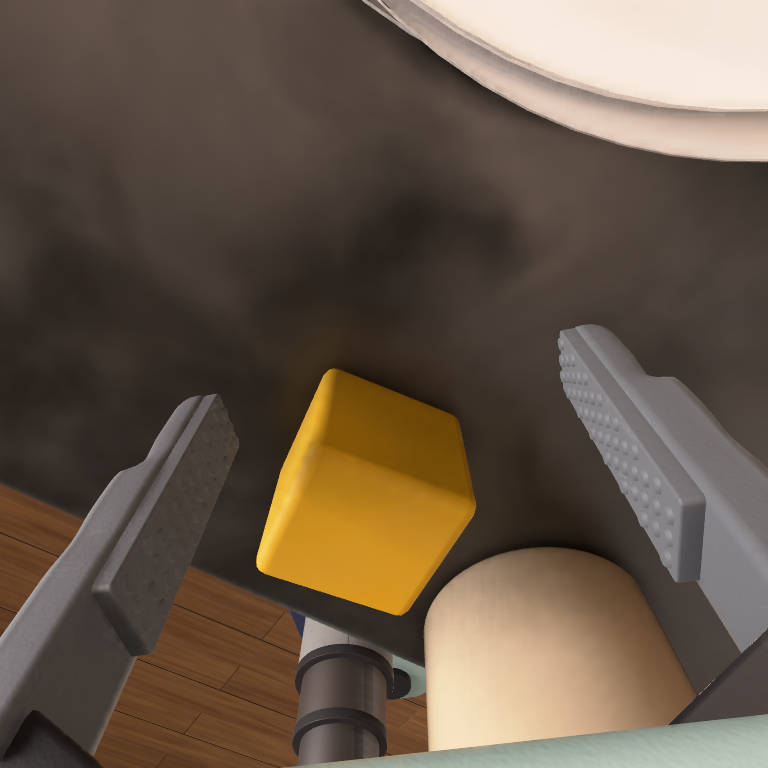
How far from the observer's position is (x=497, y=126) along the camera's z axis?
0.497 feet

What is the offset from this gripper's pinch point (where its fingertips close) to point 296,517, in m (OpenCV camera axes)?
(-0.025, 0.035, 0.017)

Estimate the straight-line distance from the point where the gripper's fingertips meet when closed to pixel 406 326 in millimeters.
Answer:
49

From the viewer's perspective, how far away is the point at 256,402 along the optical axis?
0.634 ft

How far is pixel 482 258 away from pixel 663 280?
0.056 meters

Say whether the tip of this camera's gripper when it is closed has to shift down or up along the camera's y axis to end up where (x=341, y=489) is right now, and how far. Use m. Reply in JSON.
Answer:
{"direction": "down", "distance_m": 0.026}

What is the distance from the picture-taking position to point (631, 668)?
0.572ft

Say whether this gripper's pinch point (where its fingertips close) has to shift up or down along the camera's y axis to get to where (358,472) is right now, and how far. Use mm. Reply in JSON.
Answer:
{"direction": "down", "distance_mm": 22}

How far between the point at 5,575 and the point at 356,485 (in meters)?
1.747

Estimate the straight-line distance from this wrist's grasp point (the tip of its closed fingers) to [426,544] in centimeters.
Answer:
5.0

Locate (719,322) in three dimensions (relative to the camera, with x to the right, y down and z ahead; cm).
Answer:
(10.7, -2.0, 17.8)

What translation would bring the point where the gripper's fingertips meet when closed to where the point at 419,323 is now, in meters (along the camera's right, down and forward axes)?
(0.010, -0.021, 0.044)

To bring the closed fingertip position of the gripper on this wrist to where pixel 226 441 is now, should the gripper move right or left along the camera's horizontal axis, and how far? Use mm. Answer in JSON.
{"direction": "left", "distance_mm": 39}

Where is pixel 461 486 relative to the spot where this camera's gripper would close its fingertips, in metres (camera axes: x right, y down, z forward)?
(0.020, 0.027, 0.021)

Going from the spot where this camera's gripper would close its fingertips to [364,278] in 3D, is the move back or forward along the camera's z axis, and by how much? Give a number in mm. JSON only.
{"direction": "forward", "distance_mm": 37}

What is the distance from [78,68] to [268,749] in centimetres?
218.4

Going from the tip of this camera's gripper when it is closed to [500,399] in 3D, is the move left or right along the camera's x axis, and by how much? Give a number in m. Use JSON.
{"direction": "right", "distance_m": 0.038}

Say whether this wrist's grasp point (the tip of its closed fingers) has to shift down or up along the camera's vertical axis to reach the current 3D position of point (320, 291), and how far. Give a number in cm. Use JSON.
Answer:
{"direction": "up", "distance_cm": 3.0}

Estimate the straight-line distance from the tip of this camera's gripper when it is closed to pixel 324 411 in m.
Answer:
0.031

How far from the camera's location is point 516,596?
201 millimetres
